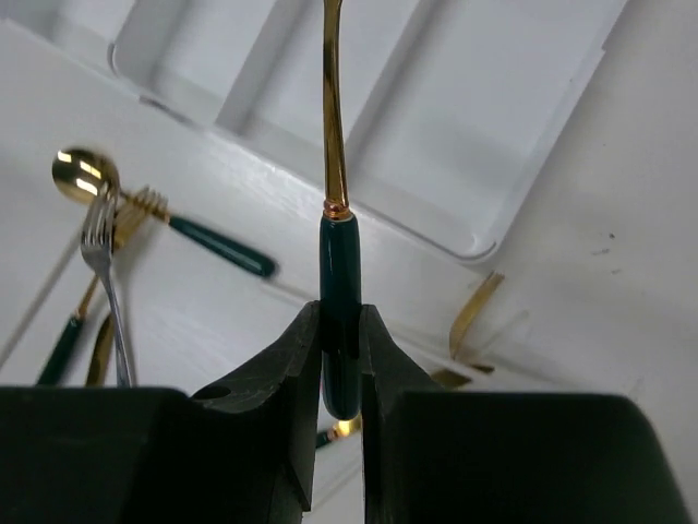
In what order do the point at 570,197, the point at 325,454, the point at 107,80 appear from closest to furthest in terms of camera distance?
the point at 570,197 → the point at 325,454 → the point at 107,80

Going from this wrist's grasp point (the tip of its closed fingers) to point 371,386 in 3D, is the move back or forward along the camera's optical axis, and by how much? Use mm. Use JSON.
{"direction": "back", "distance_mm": 71}

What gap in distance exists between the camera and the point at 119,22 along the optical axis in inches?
12.41

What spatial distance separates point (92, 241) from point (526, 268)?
30.5 cm

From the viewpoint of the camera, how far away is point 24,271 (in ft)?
1.091

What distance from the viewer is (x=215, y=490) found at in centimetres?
4.8

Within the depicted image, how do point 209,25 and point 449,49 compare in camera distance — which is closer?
point 449,49

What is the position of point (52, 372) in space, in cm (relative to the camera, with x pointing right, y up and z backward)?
(-23.3, -8.7, -32.3)

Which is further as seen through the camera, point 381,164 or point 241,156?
point 241,156

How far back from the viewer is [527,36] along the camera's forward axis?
0.871 feet

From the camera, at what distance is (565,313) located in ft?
0.877

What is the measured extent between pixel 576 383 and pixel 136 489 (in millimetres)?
287

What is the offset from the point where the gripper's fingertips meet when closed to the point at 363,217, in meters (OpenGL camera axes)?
(0.009, 0.047, -0.138)

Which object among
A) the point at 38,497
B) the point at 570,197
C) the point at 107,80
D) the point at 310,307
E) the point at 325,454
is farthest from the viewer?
the point at 107,80

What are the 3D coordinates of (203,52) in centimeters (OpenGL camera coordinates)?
(-11.0, 14.5, -30.0)

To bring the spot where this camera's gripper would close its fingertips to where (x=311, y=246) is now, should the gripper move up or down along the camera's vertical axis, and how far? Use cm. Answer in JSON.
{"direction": "up", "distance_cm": 2.8}

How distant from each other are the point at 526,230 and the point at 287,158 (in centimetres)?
16.4

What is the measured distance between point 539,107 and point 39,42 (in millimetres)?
371

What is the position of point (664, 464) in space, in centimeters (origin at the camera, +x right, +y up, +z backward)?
(2.2, -1.5, -3.1)

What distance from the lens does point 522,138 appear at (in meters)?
0.266

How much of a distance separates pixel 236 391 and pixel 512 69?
0.874ft

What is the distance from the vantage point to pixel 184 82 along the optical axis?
0.989 feet

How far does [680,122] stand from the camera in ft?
0.841

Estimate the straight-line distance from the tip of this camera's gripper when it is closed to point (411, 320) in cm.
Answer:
14.1

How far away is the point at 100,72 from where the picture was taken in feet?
1.039

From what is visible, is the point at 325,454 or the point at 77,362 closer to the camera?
the point at 325,454

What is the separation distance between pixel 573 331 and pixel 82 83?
0.393 metres
